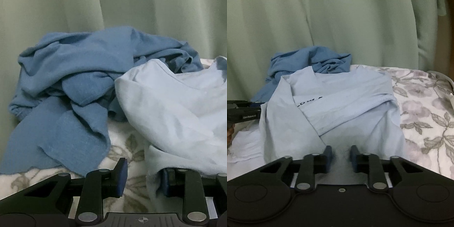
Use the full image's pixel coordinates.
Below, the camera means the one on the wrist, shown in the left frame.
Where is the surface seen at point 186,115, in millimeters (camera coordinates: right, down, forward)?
(68, 2, 163)

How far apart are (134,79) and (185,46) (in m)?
0.189

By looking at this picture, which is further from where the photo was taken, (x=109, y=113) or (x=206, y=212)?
(x=109, y=113)

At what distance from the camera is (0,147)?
0.305 m

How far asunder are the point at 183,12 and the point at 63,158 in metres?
0.362

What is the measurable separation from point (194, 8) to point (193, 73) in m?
0.172

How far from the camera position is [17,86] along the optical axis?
0.311 metres

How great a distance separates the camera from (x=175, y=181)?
93mm

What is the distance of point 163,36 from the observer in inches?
13.52

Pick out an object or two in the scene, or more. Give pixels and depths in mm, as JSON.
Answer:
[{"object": "darker blue garment", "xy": [76, 89], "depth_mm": 242}, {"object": "floral blanket", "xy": [130, 146], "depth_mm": 199}, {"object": "light blue shirt", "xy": [206, 109], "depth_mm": 205}]

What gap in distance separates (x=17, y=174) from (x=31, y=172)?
2.1cm

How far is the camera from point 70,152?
0.201m

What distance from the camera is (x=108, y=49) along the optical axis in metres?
0.269

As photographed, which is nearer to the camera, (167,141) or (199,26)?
(167,141)

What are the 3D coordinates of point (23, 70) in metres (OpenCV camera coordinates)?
(-0.157, -0.073, 0.281)

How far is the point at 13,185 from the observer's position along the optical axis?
0.585ft

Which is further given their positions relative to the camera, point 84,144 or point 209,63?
point 209,63

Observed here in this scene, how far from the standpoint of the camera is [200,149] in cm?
12.8
